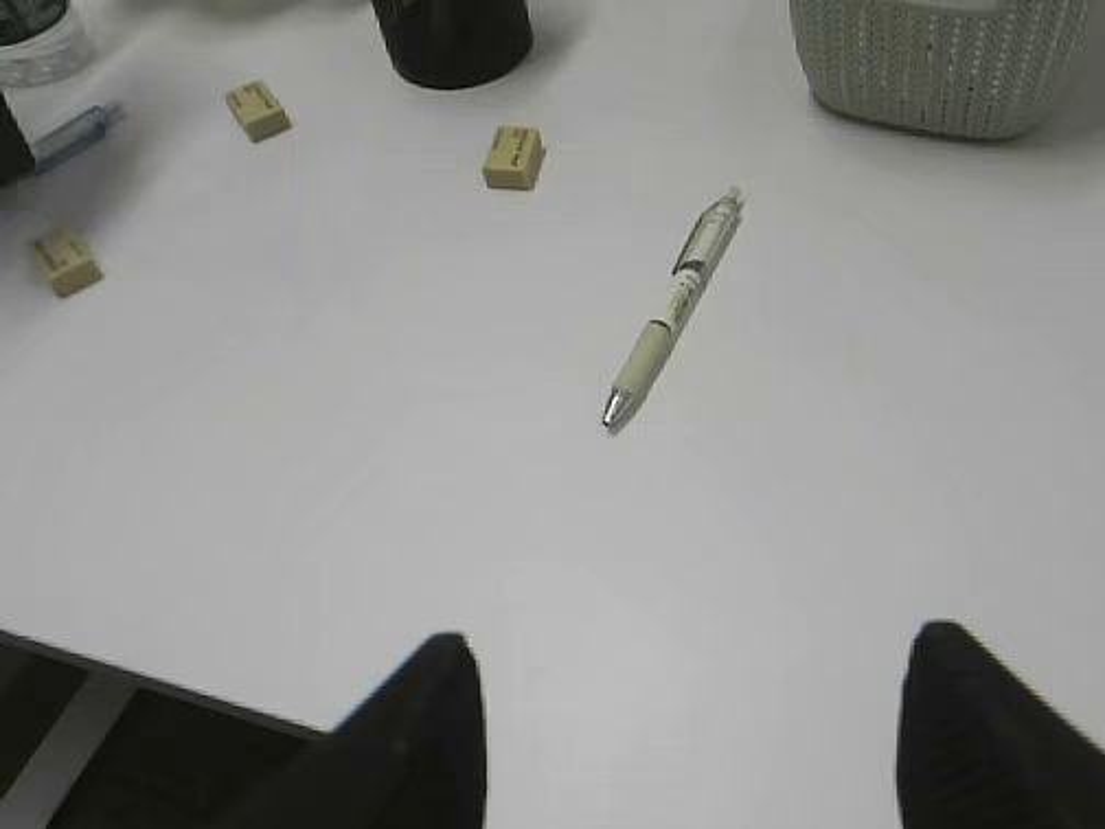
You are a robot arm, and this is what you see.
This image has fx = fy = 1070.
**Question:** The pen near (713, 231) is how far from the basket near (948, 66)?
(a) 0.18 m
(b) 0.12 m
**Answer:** b

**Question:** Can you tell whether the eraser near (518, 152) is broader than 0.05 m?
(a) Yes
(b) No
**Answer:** b

